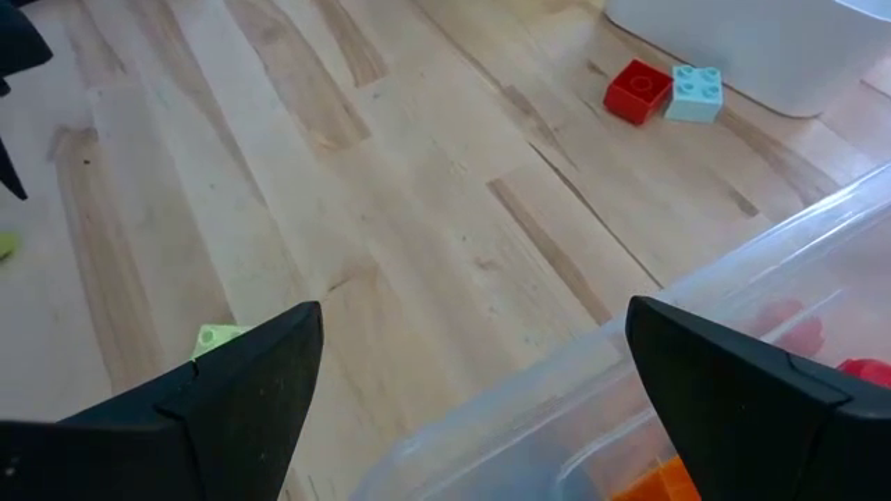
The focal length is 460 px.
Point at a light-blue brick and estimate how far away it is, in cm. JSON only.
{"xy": [695, 92], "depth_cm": 30.1}
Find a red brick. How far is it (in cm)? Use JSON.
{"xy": [639, 91], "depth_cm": 30.2}
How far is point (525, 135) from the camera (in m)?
0.319
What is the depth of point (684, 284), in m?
0.263
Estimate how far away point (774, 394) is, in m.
0.066
